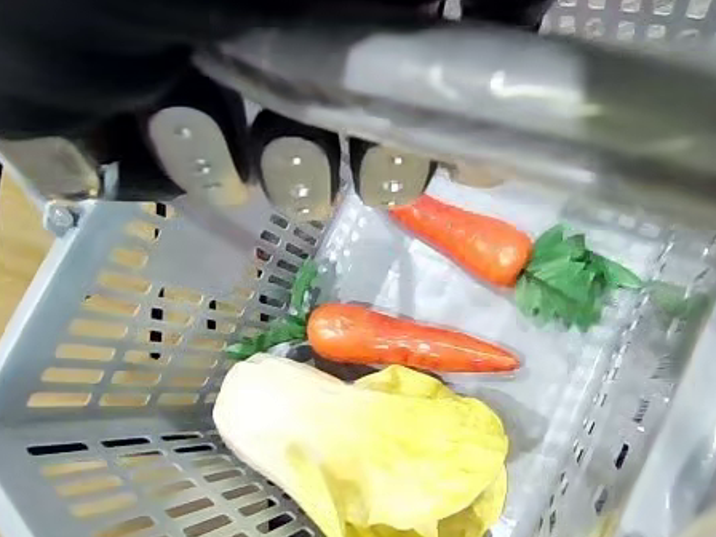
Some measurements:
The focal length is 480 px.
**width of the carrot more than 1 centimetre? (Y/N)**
Y

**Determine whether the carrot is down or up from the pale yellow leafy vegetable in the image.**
up

